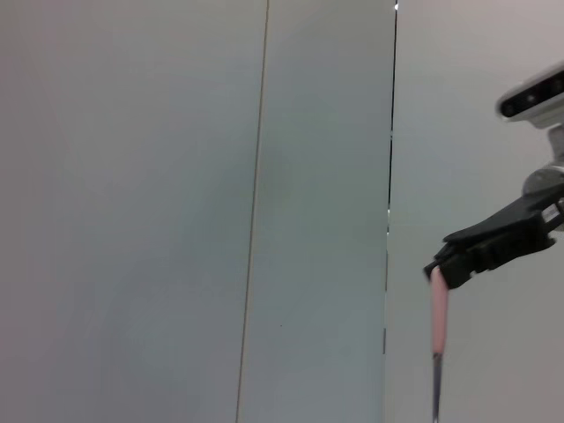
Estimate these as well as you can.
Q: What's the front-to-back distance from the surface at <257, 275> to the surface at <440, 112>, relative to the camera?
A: 31.1 cm.
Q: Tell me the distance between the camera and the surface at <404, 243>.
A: 95.3 cm.
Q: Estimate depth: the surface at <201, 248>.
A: 56.9 cm.
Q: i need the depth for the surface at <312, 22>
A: 78.6 cm.
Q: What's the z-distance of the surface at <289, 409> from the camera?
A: 69.2 cm.
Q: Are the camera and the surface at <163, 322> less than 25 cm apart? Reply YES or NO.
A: NO.
